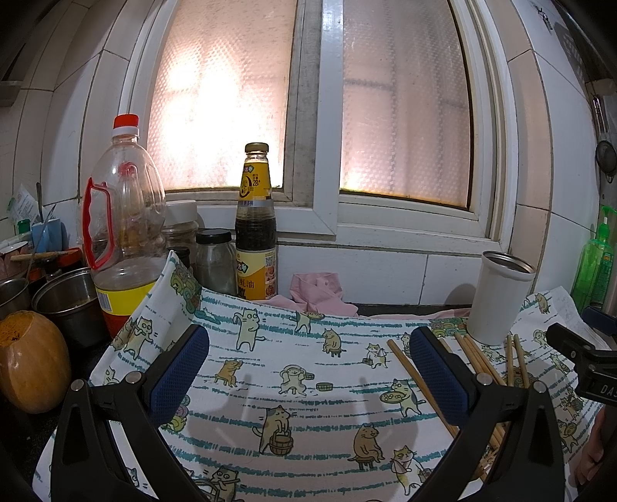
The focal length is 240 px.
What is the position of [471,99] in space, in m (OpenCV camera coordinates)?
(0.356, -0.342, 0.331)

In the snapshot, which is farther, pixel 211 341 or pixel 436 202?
pixel 436 202

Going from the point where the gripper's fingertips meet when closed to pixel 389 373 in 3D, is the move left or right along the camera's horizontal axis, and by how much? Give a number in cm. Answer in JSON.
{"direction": "right", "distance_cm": 8.8}

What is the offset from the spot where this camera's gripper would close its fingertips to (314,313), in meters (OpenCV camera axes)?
(0.010, 0.035, 0.159)

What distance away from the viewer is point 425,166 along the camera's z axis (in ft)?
1.321

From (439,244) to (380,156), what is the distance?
7.70 inches

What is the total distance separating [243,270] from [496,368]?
362 millimetres

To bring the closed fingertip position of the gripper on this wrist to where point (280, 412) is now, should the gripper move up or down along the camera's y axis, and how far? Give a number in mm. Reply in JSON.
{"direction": "down", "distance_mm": 98}

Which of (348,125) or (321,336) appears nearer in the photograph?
(321,336)

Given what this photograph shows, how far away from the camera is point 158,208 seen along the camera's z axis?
0.212 meters

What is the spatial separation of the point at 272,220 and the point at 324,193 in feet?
0.296

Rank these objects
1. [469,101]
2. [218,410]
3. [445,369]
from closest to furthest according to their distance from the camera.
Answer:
[445,369] → [218,410] → [469,101]

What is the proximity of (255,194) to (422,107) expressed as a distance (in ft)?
1.239

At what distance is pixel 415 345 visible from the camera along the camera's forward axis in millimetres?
96

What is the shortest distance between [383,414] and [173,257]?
0.256 m

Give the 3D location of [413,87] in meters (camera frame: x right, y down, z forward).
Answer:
(0.216, -0.345, 0.352)

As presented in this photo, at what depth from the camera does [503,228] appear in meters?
0.339

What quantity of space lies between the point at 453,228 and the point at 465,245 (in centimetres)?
6.3

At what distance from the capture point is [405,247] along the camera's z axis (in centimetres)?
36.5

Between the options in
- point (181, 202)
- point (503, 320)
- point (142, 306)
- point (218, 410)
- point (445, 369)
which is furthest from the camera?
point (181, 202)

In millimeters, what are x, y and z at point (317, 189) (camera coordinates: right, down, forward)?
(17, -101, 340)

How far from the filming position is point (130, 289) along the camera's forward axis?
0.602 feet

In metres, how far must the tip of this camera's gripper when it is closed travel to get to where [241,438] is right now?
0.118

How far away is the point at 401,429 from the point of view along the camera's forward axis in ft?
0.488

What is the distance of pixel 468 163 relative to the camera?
38.6 centimetres

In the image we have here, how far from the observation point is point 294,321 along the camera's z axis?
0.907ft

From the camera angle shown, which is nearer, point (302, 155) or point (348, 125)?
point (302, 155)
